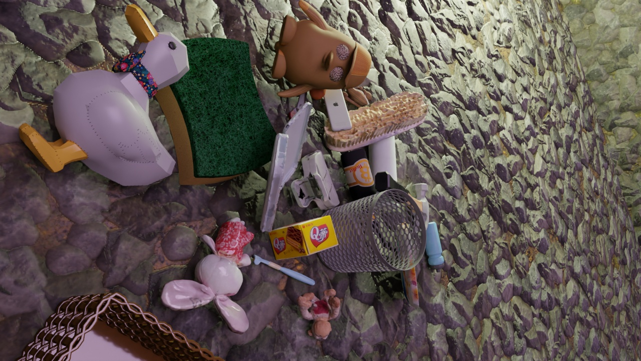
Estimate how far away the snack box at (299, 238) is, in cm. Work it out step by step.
Edges: (272, 247), (334, 230)
Actual size ≈ 12.5 cm
Size in the image = √((334 − 272)² + (247 − 230)²) = 64 px
Focal length ≈ 460 px
Depth = focal length × actual size ÷ size in the image = 460 × 12.5 ÷ 64 = 89.8 cm
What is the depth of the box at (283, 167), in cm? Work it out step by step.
Edges: (302, 104), (267, 231)
Actual size ≈ 24.2 cm
Size in the image = √((302 − 267)² + (231 − 104)²) = 132 px
Depth = focal length × actual size ÷ size in the image = 460 × 24.2 ÷ 132 = 84.3 cm
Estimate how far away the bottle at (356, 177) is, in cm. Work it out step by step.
Edges: (351, 150), (363, 197)
Actual size ≈ 11.2 cm
Size in the image = √((363 − 351)² + (197 − 150)²) = 49 px
Depth = focal length × actual size ÷ size in the image = 460 × 11.2 ÷ 49 = 105.1 cm
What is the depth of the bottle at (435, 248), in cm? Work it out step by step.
Edges: (428, 222), (438, 269)
Actual size ≈ 12.4 cm
Size in the image = √((438 − 428)² + (269 − 222)²) = 48 px
Depth = focal length × actual size ÷ size in the image = 460 × 12.4 ÷ 48 = 118.8 cm
